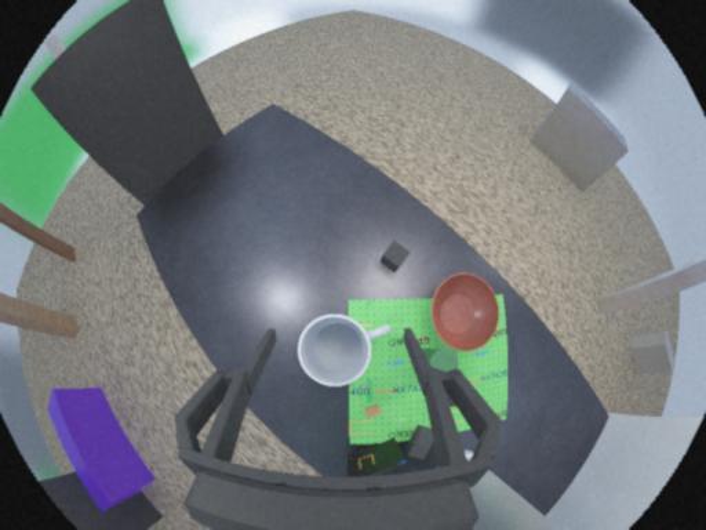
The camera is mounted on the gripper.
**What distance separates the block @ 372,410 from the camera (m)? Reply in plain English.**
Relative to the camera, the block @ 372,410 sits at a depth of 0.330 m.

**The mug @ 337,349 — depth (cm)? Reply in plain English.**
Measured from the camera, the mug @ 337,349 is 36.5 cm away.

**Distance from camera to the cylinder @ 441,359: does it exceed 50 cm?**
no

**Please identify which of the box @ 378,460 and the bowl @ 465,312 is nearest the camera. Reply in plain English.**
Weighing the box @ 378,460 against the bowl @ 465,312 for camera distance, the nearer is the box.

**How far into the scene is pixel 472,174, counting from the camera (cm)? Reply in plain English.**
Seen from the camera, pixel 472,174 lies at a depth of 147.1 cm.

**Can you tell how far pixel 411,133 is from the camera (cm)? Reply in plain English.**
The z-distance from the camera to pixel 411,133 is 157.5 cm.

